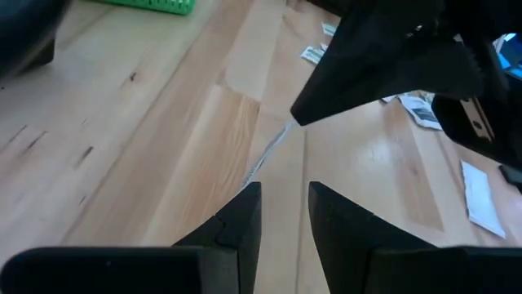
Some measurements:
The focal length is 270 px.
**alignment move for the small white packet near (481,209) in cm? Use signs: + is right and up.**
[20.5, -8.8]

**In the direction the gripper is pointing, how far off is the small white packet near (481,209) in cm?**
12.6

